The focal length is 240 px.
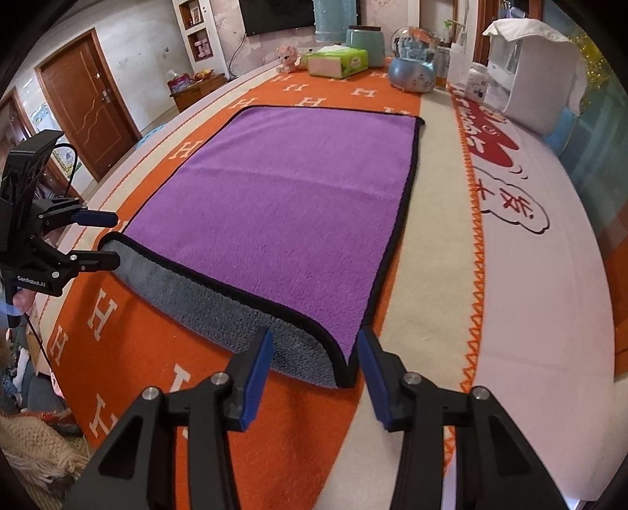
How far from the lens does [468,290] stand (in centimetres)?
15.7

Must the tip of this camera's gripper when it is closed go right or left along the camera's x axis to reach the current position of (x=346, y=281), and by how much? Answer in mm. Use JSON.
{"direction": "right", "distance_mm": 21}

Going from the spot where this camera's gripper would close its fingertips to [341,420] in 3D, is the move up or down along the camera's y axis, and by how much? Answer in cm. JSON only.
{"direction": "down", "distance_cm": 5.5}

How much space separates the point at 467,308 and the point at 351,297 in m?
0.089

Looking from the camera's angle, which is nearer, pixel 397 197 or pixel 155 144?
pixel 397 197

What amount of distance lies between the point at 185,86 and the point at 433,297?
2.786 metres

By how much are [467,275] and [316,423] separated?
0.505 feet

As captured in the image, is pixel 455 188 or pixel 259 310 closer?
pixel 259 310

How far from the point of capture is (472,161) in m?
0.237

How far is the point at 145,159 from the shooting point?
0.326 meters

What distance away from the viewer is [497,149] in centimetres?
25.6

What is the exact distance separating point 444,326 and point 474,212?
0.125m

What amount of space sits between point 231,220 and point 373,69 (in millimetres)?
602

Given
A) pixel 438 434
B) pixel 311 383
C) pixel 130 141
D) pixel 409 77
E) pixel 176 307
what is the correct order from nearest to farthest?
1. pixel 438 434
2. pixel 311 383
3. pixel 176 307
4. pixel 409 77
5. pixel 130 141

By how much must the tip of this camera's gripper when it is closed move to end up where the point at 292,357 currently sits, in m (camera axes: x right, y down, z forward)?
(-0.014, 0.014, 0.002)

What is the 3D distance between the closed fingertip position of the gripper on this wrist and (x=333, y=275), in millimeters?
53

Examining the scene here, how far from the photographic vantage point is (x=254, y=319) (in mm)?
140

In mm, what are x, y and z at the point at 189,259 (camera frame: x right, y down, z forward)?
(-110, -9, 190)

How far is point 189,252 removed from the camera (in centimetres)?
19.4

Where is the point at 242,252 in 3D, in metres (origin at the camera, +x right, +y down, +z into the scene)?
(-0.058, -0.014, 0.187)

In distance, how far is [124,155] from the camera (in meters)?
2.143

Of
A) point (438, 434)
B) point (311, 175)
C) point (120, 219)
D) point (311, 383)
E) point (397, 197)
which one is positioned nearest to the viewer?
point (438, 434)

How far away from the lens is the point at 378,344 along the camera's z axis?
103 millimetres

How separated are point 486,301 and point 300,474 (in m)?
0.179

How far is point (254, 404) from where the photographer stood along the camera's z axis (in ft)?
0.240

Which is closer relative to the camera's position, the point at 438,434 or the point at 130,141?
the point at 438,434

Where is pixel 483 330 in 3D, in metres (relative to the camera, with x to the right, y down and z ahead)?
(0.123, 0.044, 0.140)
